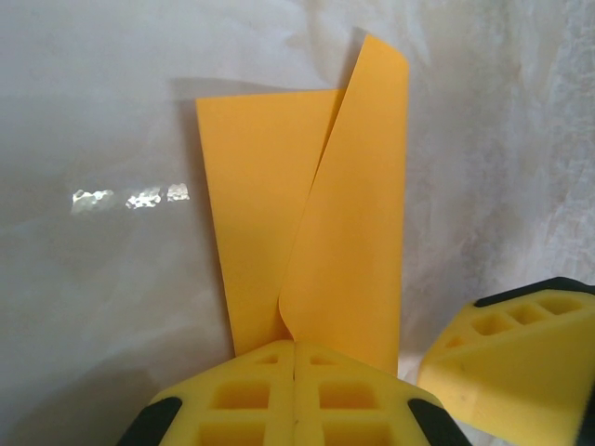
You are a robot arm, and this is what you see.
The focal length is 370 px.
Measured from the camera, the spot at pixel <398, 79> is 0.11 meters away.
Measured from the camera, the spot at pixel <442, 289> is 0.15 meters away.
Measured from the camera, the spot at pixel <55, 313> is 0.06 meters away.
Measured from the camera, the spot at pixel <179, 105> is 0.07 meters away.
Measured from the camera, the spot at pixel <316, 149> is 0.10 meters away.
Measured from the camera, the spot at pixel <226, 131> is 0.08 meters away.
